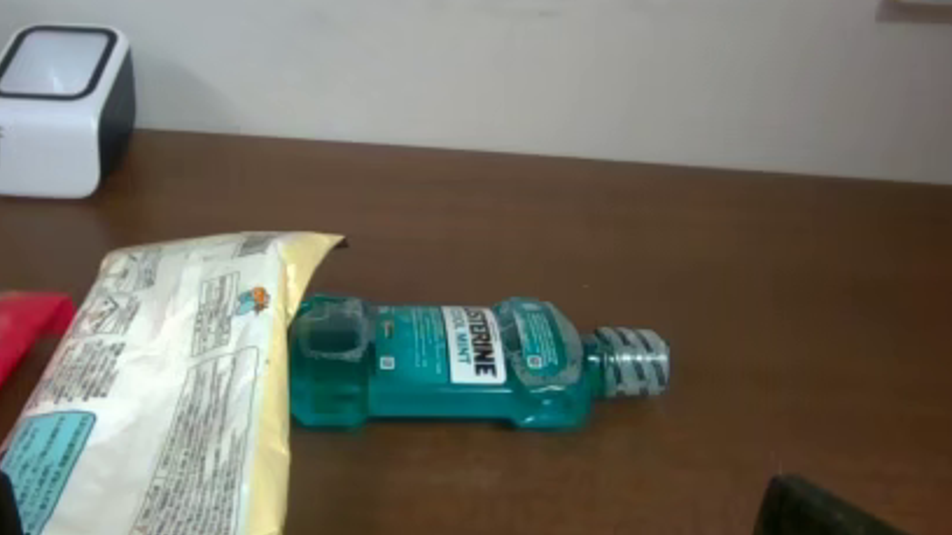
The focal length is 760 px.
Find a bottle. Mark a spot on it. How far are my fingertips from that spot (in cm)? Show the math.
Where the fingertips would meet: at (381, 511), depth ≈ 9.5 cm
Bottle: at (465, 363), depth ≈ 33.4 cm
Ahead = object depth - fingertip depth = 33.4 - 9.5 = 23.9 cm
Right of the fingertips ≈ 3.7 cm
Down from the fingertips ≈ 2.2 cm
Distance = √(ahead² + right² + down²) = √(23.9² + 3.7² + 2.2²) = 24.3 cm
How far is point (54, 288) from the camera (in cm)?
42.9
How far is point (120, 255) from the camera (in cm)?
39.9
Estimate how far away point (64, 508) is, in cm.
26.0
